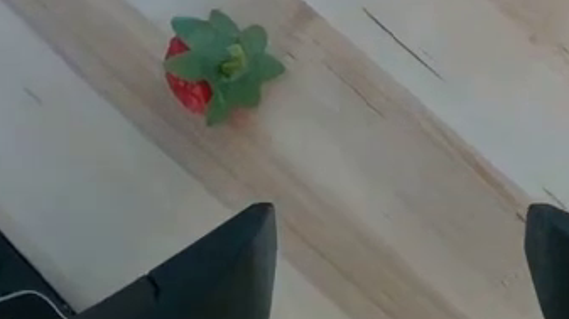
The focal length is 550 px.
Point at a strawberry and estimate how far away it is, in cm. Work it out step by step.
Position in the image: (216, 68)
Edges: (169, 84), (267, 35)
Apparent size = √((267 − 169)² + (84 − 35)²) = 110 px
True size ≈ 3.6 cm
Depth = focal length × true size ÷ apparent size = 550 × 3.6 ÷ 110 = 18.0 cm
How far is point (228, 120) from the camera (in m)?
0.197
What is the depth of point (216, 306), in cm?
7.1
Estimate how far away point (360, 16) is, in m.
0.195
